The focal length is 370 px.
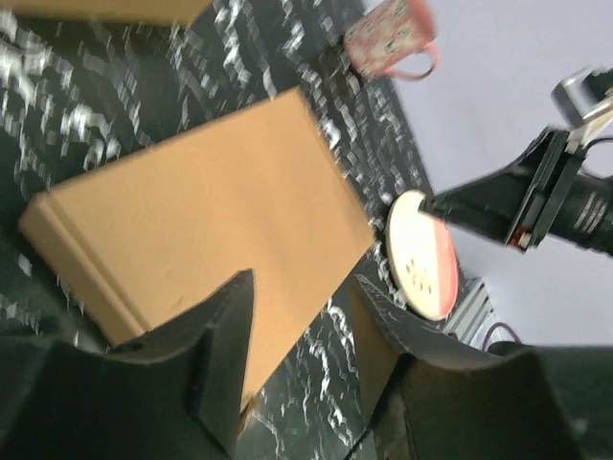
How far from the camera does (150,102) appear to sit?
1.080ft

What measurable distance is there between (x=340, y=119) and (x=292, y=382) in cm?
36.4

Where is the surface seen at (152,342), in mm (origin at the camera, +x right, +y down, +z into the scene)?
(-32, 23, 77)

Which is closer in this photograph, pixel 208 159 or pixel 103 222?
pixel 103 222

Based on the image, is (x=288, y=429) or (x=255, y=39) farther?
(x=255, y=39)

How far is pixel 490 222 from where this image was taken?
0.32 m

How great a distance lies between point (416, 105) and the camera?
72.6 cm

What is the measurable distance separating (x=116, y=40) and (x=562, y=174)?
38.3 centimetres

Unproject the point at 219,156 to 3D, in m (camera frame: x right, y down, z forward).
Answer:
(-0.069, -0.060, 0.292)

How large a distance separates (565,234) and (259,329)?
25.8cm

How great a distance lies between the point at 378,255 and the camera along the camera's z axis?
53.0 cm

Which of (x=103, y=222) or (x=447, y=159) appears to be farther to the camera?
(x=447, y=159)

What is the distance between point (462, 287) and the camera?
71.7 cm

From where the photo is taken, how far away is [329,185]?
1.264 ft

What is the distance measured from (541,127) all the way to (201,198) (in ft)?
2.06

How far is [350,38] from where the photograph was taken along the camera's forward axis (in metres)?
0.58

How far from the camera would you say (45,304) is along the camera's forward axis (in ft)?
0.79

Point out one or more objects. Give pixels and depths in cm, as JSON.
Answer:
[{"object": "paper box", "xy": [211, 201], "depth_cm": 27.7}]
